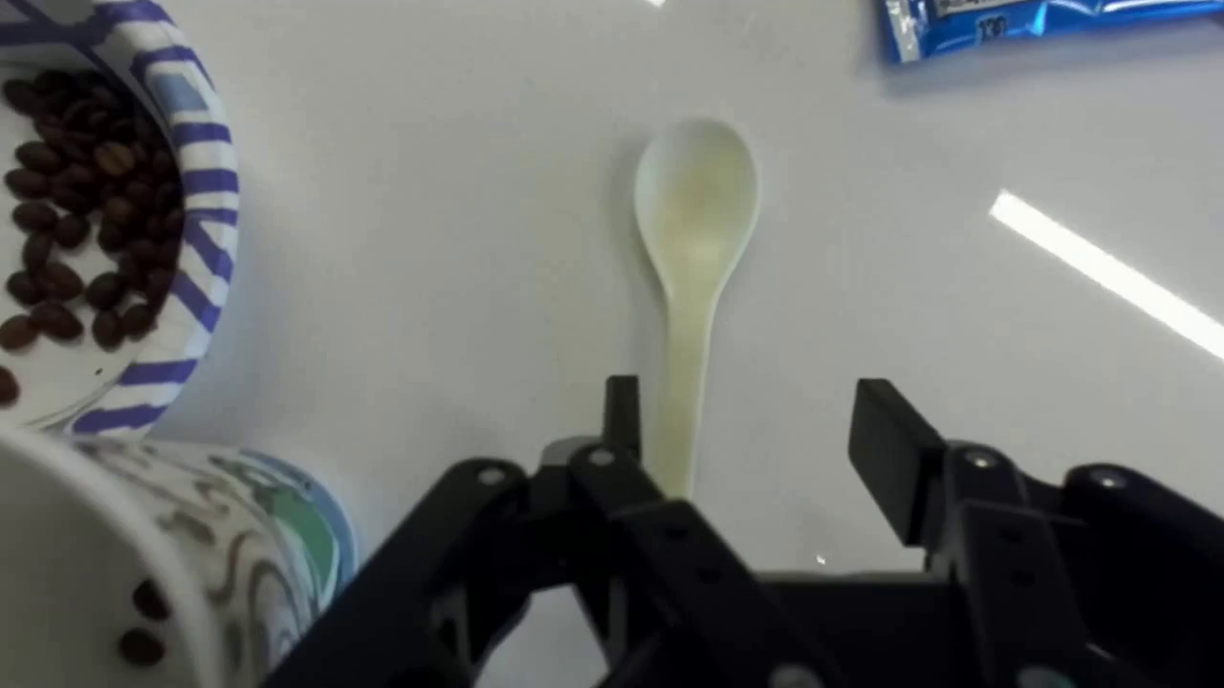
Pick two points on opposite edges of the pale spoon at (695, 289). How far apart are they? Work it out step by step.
Real span ≈ 9.4 cm
Endpoints: (695, 120), (695, 438)
Apparent span = 438 - 120 = 318 px
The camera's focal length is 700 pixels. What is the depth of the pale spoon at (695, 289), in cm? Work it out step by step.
Depth = focal length × real span / apparent span = 700 × 9.4 / 318 = 20.7 cm
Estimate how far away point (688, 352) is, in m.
0.204
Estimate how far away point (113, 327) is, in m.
0.186
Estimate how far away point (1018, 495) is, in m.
0.111
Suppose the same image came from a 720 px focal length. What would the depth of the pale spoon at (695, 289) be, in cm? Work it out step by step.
Depth = focal length × real span / apparent span = 720 × 9.4 / 318 = 21.3 cm
